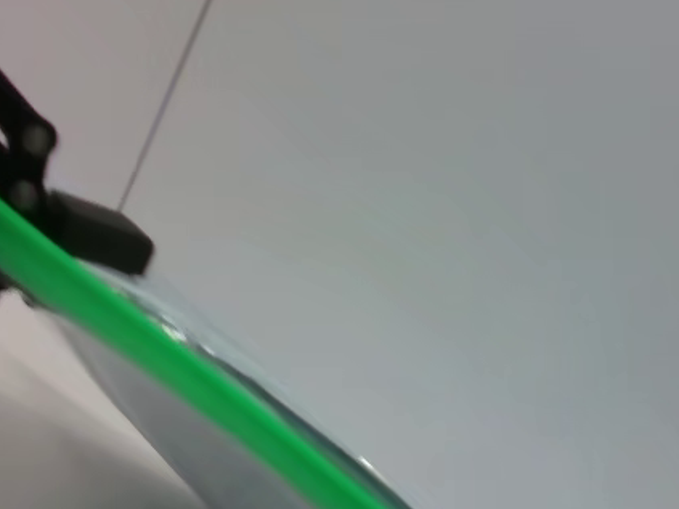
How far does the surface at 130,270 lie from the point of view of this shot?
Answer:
Around 22.4 cm.
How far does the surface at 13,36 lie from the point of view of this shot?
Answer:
Around 66.5 cm.
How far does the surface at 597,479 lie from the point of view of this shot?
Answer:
Around 41.5 cm.
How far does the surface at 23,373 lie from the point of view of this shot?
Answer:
Around 46.7 cm.
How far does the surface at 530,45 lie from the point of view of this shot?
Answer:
Around 44.5 cm.
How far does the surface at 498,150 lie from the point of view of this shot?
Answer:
Around 45.1 cm.
